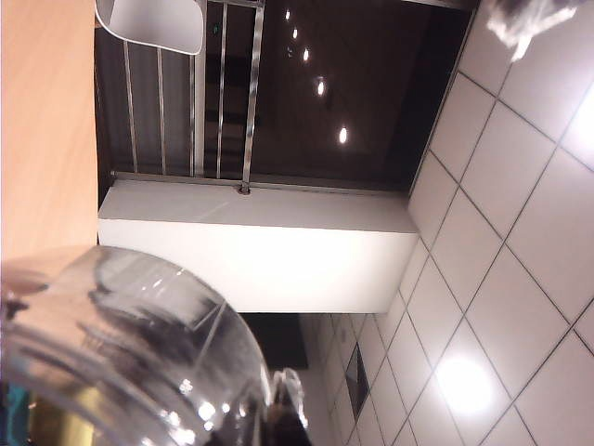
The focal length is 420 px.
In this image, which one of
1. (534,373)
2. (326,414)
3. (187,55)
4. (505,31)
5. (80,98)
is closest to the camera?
(80,98)

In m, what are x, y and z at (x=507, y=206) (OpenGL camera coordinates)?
(1.143, 0.083, -2.366)

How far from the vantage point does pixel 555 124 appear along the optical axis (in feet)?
6.744

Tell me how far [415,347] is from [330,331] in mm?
1979

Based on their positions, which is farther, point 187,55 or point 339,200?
point 339,200

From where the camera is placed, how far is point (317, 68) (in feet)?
9.953

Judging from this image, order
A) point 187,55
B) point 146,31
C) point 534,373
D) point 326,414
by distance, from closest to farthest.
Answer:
point 146,31 < point 534,373 < point 187,55 < point 326,414

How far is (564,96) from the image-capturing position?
200.4 cm

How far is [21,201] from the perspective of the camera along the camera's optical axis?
15.67 inches

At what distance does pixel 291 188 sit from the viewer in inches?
136.59

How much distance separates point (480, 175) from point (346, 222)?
1.062 meters

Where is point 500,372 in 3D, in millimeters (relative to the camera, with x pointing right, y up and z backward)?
(1118, -848, -2392)

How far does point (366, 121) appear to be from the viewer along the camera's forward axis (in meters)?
3.306

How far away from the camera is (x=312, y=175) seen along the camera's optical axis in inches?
138.86

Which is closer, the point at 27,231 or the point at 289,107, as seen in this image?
the point at 27,231

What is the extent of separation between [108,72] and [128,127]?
40.0 cm

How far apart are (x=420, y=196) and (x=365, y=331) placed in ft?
5.315

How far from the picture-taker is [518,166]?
229.6cm

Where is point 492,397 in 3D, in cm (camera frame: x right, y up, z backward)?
(110.1, -101.7, -245.9)

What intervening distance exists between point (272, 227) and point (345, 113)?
3.412 feet

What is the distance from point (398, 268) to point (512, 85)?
5.456ft

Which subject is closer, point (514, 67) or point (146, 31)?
point (146, 31)

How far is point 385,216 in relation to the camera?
3.414 m
